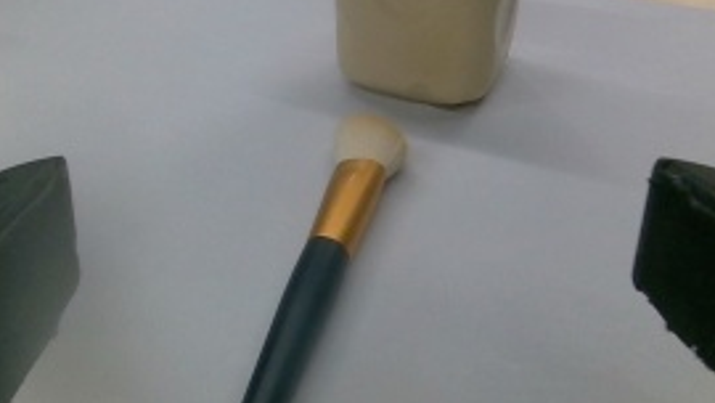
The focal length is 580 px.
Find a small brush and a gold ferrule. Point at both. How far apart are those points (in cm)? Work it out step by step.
Small brush: pixel (369, 139), depth: about 24.3 cm
Gold ferrule: pixel (353, 186), depth: about 22.5 cm
Offset in the image plane: about 2.0 cm
Depth offset = 24.3 - 22.5 = 1.8 cm
Distance = sqrt(offset in the image plane^2 + depth offset^2) = sqrt(2.0^2 + 1.8^2) = 2.7 cm
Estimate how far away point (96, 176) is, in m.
0.264
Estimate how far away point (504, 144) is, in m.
0.266
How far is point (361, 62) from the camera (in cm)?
29.6
